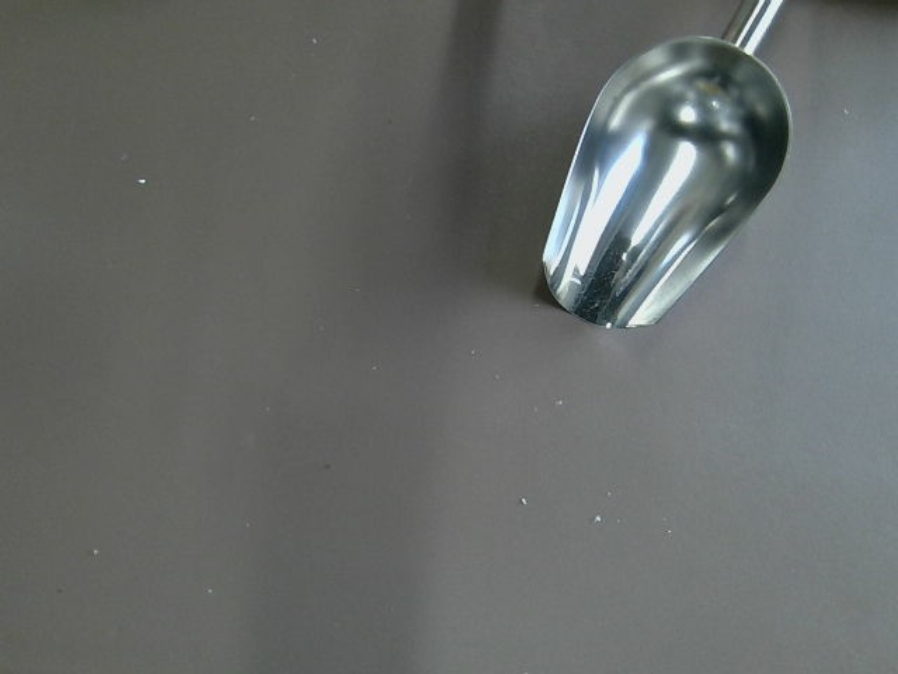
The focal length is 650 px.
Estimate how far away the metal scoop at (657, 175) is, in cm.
30.8
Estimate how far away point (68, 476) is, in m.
0.351
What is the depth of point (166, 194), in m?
0.365
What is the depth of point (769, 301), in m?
0.351
